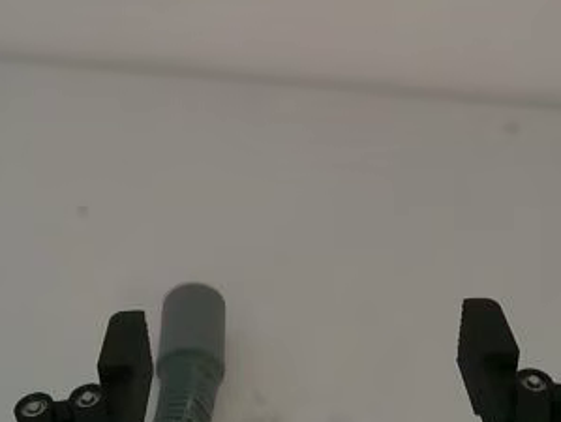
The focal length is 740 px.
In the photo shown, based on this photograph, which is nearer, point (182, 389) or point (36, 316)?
point (182, 389)

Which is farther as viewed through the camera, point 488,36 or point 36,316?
point 488,36

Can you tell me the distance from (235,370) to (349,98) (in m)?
0.198

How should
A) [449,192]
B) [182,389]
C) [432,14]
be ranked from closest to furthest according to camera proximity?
[182,389] → [449,192] → [432,14]

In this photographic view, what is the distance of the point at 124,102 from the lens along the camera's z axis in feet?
1.438

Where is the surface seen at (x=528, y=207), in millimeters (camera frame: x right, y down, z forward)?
(131, -2, 391)

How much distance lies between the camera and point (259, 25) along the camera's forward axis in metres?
0.511

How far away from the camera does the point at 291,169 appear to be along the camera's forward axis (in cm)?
40.4

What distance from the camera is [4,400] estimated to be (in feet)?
1.003

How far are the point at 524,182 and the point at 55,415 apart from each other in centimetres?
32.0

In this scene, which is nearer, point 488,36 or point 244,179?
point 244,179

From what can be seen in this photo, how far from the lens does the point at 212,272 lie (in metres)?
0.354

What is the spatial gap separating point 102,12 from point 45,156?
0.529 ft

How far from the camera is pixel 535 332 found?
1.110 ft

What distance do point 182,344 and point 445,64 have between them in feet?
1.034

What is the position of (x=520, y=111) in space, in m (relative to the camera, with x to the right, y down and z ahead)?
(0.146, -0.061, 0.446)

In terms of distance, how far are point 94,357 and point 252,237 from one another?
97 mm

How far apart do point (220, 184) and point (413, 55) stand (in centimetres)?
19.6

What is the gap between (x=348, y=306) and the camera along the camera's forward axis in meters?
0.345

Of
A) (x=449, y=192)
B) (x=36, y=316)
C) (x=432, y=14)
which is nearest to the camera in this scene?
(x=36, y=316)

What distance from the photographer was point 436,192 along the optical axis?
0.396m

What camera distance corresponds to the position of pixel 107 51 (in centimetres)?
54.1

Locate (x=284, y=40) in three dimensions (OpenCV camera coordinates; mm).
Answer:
(3, -121, 515)
